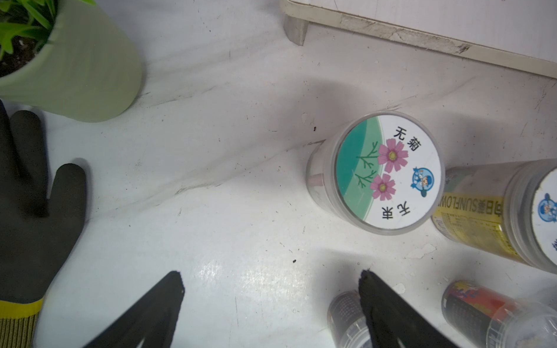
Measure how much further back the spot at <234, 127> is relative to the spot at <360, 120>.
8 cm

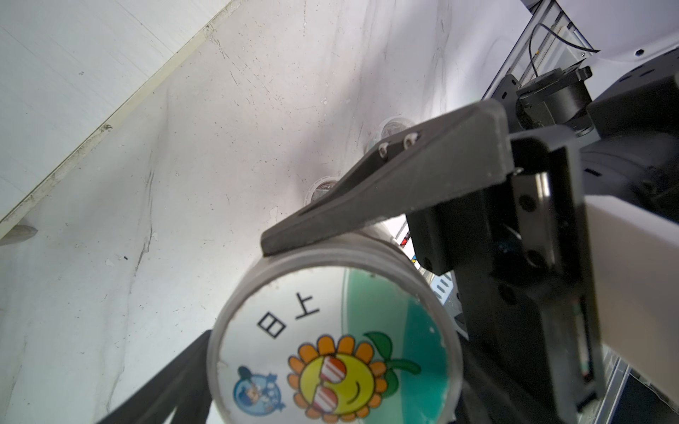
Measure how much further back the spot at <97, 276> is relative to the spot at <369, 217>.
21 cm

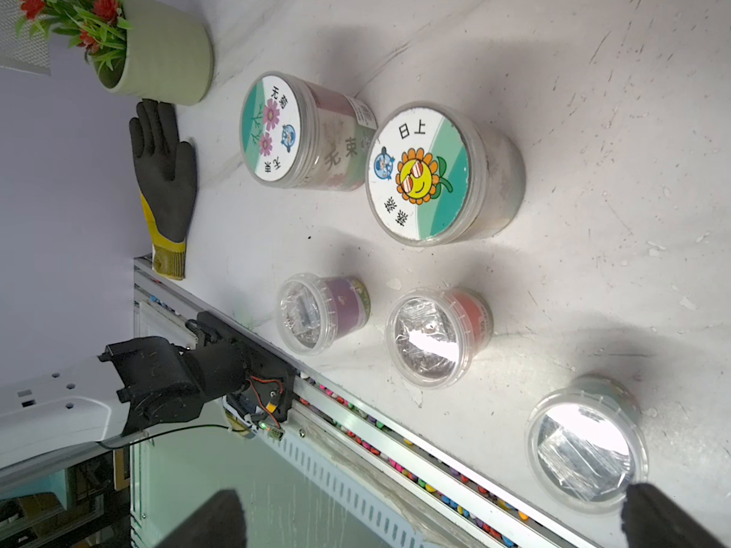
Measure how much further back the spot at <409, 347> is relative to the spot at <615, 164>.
6 cm

